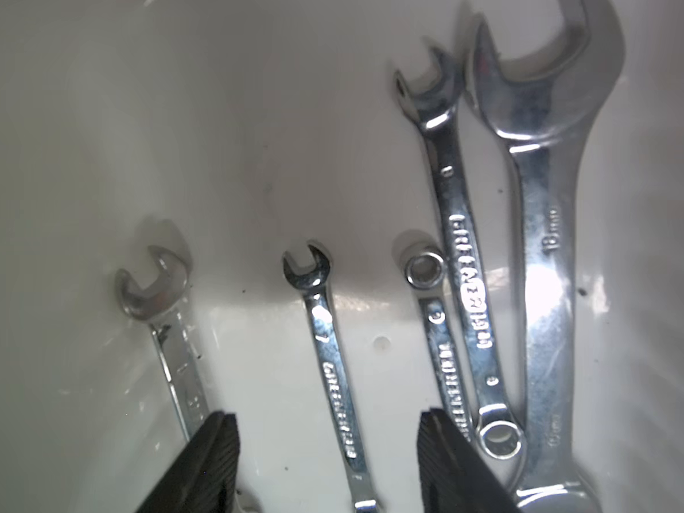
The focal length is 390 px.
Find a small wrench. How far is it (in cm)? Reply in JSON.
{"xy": [430, 107], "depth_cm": 9.8}
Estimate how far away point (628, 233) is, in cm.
10.3
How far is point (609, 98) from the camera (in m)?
0.093
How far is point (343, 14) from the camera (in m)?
0.094
